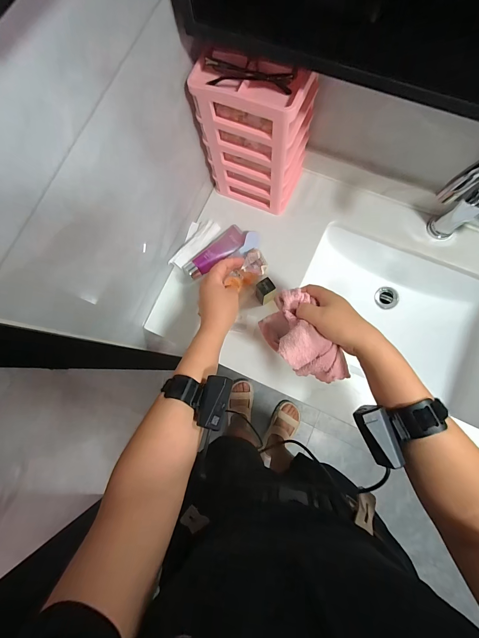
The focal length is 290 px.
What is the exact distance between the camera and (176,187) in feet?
1.729

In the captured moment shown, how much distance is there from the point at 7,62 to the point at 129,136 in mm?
155

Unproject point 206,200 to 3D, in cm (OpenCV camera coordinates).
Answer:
(-7.6, -27.4, 66.5)

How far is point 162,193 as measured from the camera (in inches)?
19.56

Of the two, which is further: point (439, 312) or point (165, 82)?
point (439, 312)

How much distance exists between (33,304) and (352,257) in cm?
76.4

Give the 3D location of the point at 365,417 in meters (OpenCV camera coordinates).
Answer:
(0.148, 0.115, 0.338)

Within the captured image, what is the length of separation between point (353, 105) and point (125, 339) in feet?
2.119

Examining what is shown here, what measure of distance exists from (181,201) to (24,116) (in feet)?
1.062

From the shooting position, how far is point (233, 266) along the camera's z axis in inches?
21.03

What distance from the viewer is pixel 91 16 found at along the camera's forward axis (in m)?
0.265

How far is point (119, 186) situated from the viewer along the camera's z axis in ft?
1.290

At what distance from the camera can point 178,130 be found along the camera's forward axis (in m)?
0.464

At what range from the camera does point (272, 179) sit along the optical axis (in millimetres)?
533

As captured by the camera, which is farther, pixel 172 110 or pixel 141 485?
pixel 172 110

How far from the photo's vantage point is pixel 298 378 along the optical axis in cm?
59.2

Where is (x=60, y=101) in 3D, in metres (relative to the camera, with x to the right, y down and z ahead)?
(-0.170, -0.207, 0.274)

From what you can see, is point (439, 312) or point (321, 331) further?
point (439, 312)

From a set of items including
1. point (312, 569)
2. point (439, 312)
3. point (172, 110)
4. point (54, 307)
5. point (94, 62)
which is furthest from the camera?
point (439, 312)

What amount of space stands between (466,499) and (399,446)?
7.2cm

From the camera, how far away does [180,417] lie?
1.255ft

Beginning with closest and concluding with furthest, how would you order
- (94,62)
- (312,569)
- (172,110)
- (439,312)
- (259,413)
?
(94,62) < (312,569) < (172,110) < (439,312) < (259,413)

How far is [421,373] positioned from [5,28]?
90.6cm
